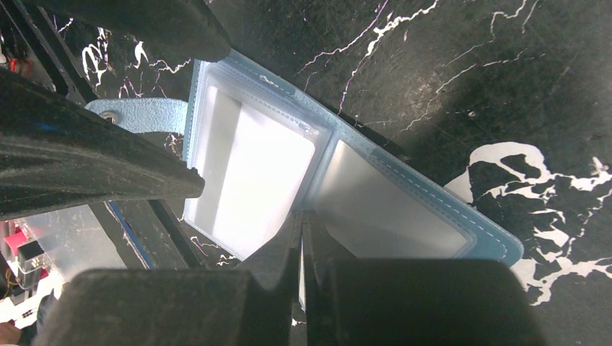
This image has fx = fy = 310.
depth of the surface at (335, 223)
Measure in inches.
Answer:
about 5.5 in
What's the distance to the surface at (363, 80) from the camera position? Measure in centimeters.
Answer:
about 11.6 cm
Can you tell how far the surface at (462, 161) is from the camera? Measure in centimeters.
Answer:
about 10.6 cm
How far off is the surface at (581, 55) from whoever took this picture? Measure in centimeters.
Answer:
about 8.0 cm
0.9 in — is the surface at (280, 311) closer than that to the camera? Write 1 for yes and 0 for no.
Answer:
0
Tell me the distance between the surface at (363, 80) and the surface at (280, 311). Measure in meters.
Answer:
about 0.092 m
